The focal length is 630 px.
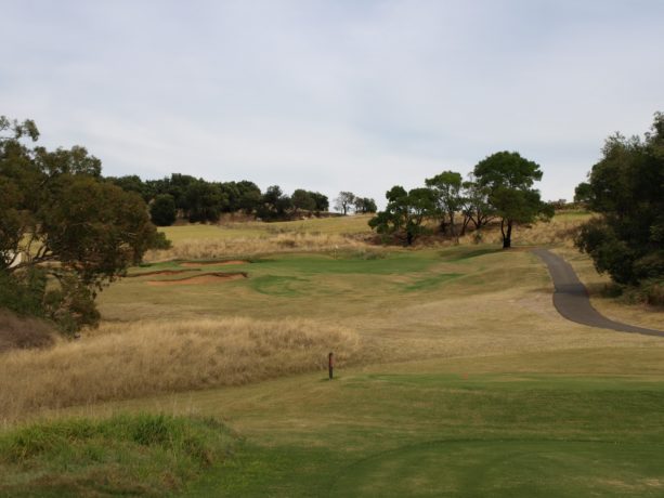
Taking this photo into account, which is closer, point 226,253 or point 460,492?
point 460,492

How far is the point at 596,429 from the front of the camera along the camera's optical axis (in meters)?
11.5

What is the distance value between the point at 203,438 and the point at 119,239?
76.7ft

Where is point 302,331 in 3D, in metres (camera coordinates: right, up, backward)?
(-1.18, -3.33, -25.45)

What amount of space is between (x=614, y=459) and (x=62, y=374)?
15.8 metres

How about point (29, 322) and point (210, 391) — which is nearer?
point (210, 391)

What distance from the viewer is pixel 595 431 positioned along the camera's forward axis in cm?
1136

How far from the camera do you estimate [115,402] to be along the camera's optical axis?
18531mm

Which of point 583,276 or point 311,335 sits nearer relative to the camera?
point 311,335

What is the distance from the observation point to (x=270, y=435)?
1096cm

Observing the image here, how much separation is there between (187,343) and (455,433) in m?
13.6

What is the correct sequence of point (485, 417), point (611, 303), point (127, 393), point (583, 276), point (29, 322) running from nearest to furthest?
1. point (485, 417)
2. point (127, 393)
3. point (29, 322)
4. point (611, 303)
5. point (583, 276)

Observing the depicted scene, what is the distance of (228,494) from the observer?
7.53m

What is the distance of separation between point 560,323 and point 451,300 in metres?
10.8

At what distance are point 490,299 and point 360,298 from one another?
30.4 ft

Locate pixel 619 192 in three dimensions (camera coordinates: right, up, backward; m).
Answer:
(17.28, 3.42, -38.12)

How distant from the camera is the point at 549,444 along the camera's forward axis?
33.0 feet

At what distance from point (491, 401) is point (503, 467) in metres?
5.57

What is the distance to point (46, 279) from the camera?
30047 mm

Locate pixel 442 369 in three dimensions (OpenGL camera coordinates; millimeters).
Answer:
(3438, -3758, -19703)

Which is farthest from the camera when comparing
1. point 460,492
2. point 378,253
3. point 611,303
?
point 378,253

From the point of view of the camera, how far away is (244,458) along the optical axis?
30.8ft

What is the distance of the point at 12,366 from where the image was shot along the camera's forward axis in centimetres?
1898
